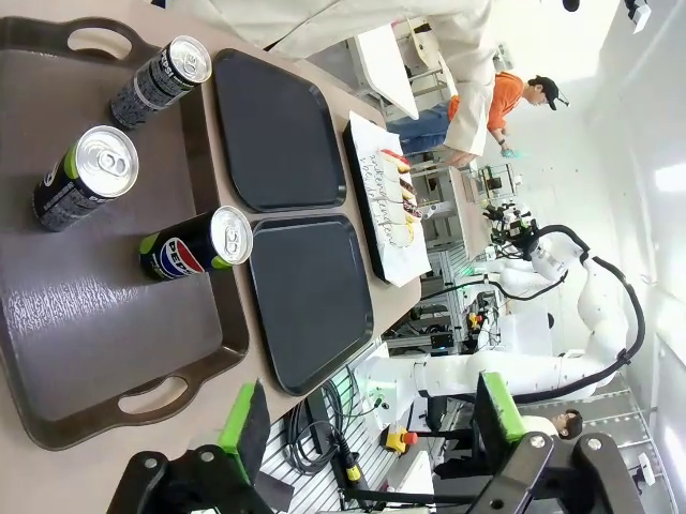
depth from camera for the brown tray at [97, 322]
[millimeters] No need to be exact. Spell it out.
three hundred five millimetres
Work out how far the surface at [367, 144] is from the camera's viewpoint. [millimeters] No need to be exact. Spell it out.
eight hundred ninety-one millimetres
Estimate depth: the surface at [35, 459]. [millimeters] No need to be exact. Spell it out.
two hundred nineteen millimetres
Let me know the depth of the surface at [227, 153]. [millimeters] No need to be exact. Spell it out.
four hundred ninety-six millimetres
camera to the surface at [123, 241] distance pls
[millimeters] No need to be exact. Spell it out.
three hundred forty-four millimetres
How much farther away does the surface at [219, 351] sit than the surface at [60, 109] (millimeters)? No need to be exact. Spell it out.
one hundred forty-six millimetres
Could you work out the distance between the brown tray at [97, 322] and the surface at [227, 153] (millimeters)? No need to be exact. Spell it out.
two hundred eighty-seven millimetres
